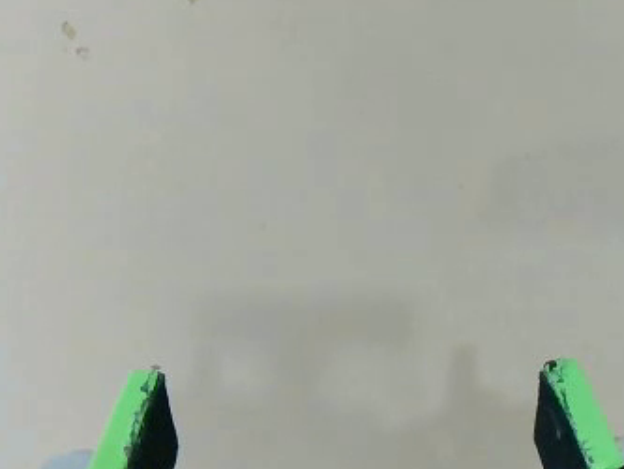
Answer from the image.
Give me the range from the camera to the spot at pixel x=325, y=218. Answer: 26.3cm
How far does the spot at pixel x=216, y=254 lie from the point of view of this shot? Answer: 27.1cm
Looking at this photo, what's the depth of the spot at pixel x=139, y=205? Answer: 27.9cm
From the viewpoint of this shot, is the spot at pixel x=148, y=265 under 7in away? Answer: no
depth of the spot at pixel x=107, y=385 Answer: 27.8cm
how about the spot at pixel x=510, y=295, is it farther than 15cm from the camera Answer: yes
